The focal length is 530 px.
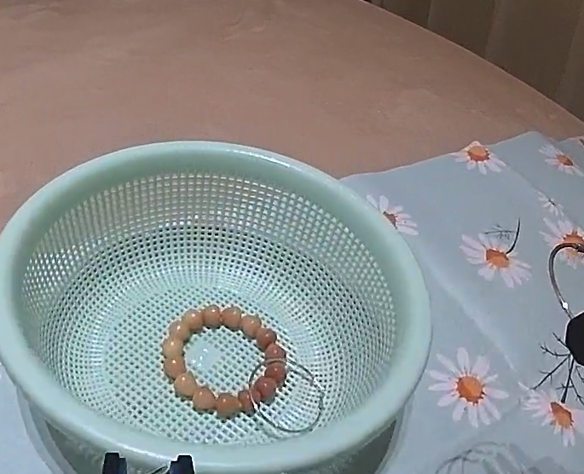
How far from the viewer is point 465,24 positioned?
1.40 metres

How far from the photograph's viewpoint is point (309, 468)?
0.565ft

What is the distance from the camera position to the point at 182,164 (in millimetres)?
307

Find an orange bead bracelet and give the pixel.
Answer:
[222,362]

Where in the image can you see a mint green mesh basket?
[9,264]

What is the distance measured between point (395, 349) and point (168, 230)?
0.17 metres

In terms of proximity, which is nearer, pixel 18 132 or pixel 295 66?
pixel 18 132

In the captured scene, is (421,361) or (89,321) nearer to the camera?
(421,361)

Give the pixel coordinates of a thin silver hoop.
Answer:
(295, 401)

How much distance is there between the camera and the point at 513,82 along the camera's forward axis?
2.595ft

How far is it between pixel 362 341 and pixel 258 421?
0.233 ft

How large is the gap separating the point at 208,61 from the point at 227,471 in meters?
0.55

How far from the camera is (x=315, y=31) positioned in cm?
76.7

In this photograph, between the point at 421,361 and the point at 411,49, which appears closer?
the point at 421,361

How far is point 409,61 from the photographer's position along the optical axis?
2.389ft

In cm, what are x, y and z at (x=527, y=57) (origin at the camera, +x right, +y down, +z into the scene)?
(66.1, -50.0, 127.2)

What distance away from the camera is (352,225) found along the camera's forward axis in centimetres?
29.7

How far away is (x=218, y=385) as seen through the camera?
0.879 feet

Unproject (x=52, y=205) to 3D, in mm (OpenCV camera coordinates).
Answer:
(-121, -20, 251)

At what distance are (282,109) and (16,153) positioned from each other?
0.26 meters
